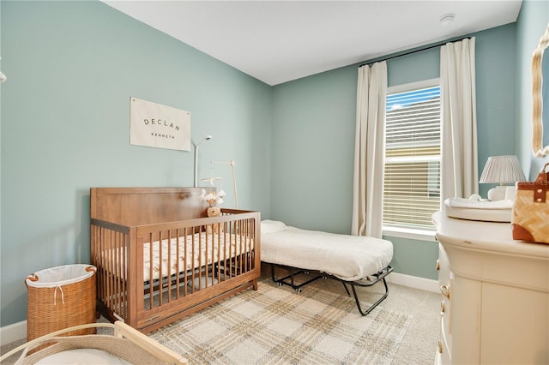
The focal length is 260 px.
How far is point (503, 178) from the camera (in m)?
1.753
